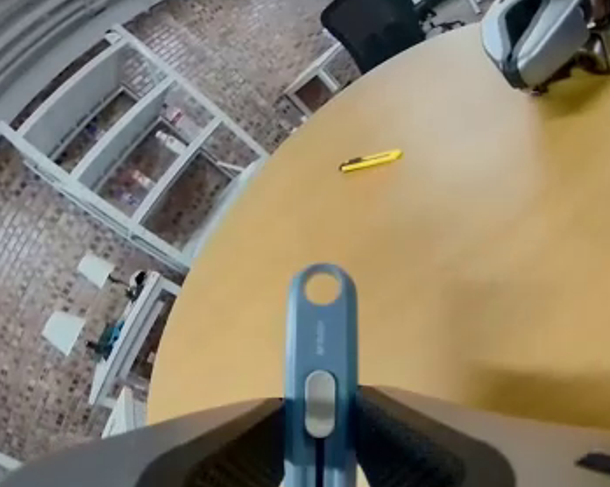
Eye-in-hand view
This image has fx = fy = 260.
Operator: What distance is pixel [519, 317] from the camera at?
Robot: 0.125 metres.
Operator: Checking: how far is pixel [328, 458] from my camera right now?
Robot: 0.082 metres.
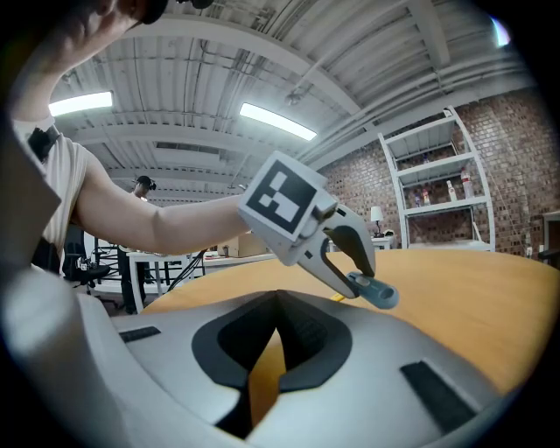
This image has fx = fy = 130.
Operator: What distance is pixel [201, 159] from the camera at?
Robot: 2.382 metres.
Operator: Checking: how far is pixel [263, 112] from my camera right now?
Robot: 1.332 metres.
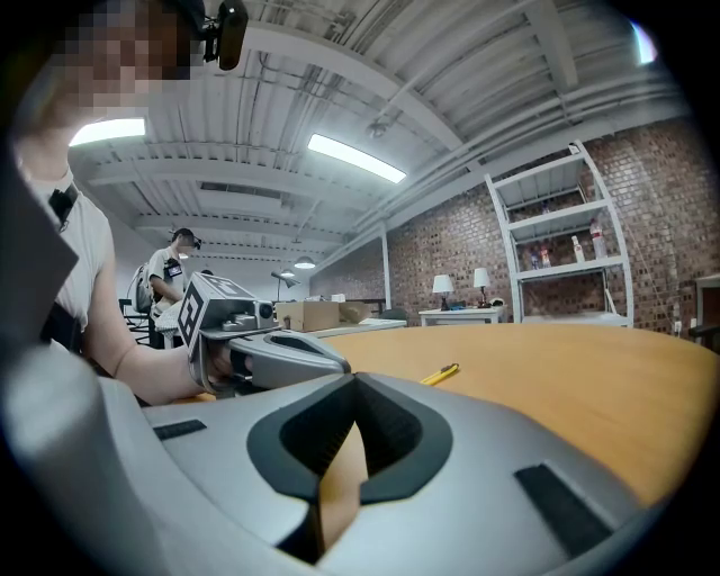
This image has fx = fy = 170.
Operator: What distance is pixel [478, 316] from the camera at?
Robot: 1.277 metres.
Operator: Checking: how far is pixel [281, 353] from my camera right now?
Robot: 0.117 metres.
